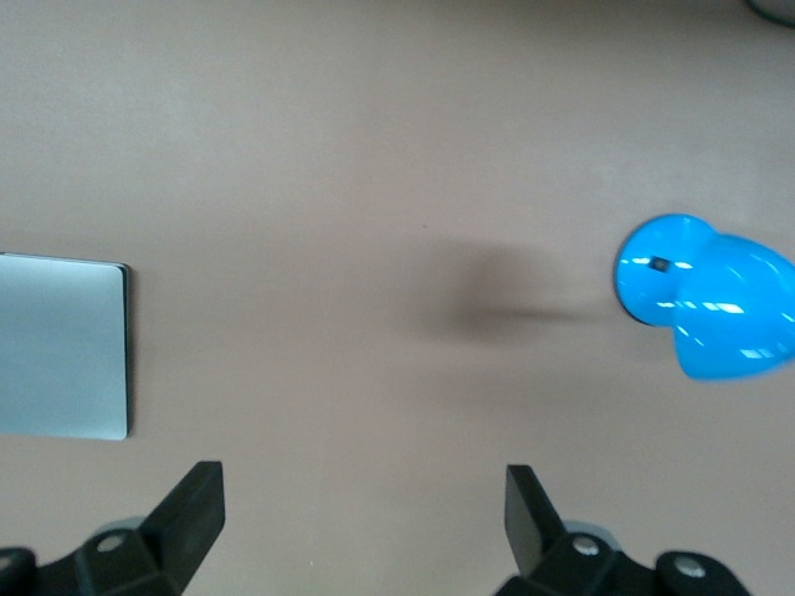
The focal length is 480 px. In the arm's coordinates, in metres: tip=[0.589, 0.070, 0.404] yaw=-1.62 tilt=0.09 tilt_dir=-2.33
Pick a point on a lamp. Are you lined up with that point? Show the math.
Lamp: at (708, 284)
Where the gripper would land: (362, 289)
Error right in the image ≈ 0.250 m
Error up in the image ≈ 0.035 m
Image right, in the arm's axes = (cos(yaw), sin(yaw)) = (cos(-1.62), sin(-1.62)) = (-0.049, -0.999)
Image up, in the arm's axes = (-sin(yaw), cos(yaw)) = (0.999, -0.049)
Move = error right × image right + error up × image up = 0.250 × (-0.049, -0.999) + 0.035 × (0.999, -0.049) = (0.023, -0.251) m
Goal = tip + move = (0.589, 0.070) + (0.023, -0.251) = (0.612, -0.181) m
Distance to move = √(0.023² + (-0.251)²) = 0.252 m
Lined up (within 0.02 m)? 0.252 ≥ 0.02, so no
